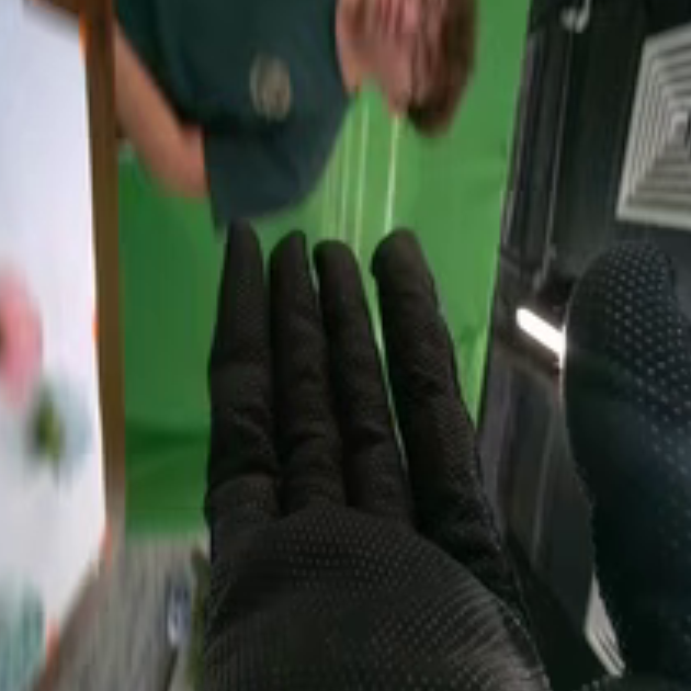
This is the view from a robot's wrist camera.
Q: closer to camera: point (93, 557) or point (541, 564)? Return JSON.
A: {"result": "point (93, 557)"}
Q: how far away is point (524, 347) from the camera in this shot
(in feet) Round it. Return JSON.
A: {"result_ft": 8}
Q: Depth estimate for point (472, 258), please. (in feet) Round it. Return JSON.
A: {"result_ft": 5}
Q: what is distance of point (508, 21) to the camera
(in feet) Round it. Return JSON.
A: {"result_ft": 5}
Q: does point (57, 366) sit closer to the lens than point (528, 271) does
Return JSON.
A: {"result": true}
